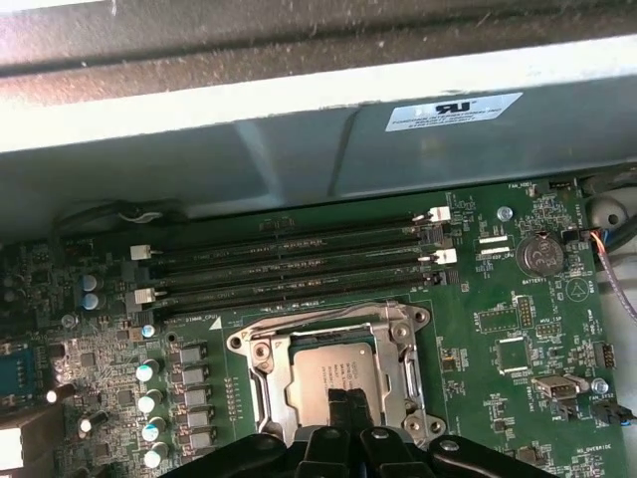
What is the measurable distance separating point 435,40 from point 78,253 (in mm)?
203

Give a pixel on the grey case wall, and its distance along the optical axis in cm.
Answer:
(299, 128), 9.8 cm

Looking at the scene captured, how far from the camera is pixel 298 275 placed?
19.8 cm

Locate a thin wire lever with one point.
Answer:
(299, 323)

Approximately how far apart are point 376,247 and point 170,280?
10.4 cm

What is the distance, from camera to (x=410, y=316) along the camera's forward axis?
0.20 m

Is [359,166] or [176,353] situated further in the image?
[176,353]

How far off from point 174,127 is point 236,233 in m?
0.15

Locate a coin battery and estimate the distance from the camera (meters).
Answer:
[539,255], 0.199 meters

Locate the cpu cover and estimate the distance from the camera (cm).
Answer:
(397, 363), 19.2 cm

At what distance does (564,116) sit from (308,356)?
0.14 m

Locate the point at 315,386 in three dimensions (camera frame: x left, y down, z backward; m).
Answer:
(0.002, 0.069, -0.191)

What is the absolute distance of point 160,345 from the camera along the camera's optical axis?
197mm

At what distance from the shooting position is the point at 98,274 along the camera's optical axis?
19.9 cm

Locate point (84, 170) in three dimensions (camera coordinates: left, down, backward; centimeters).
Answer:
(7.1, -2.2, -11.9)

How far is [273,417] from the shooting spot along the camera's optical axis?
0.19 m

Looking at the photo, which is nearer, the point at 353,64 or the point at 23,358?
the point at 353,64

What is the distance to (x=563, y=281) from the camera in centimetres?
20.5

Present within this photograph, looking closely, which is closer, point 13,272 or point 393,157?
point 393,157

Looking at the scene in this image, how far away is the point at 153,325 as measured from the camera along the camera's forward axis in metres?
0.19

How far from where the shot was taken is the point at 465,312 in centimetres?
20.2
